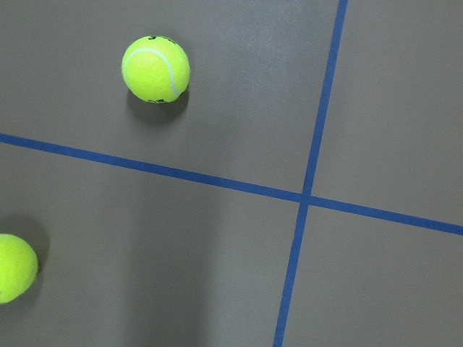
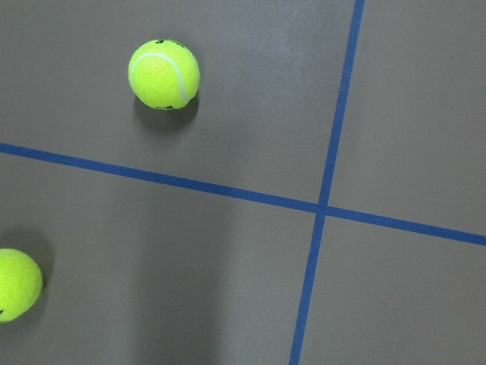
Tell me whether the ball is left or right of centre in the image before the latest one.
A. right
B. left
B
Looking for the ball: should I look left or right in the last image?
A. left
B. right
A
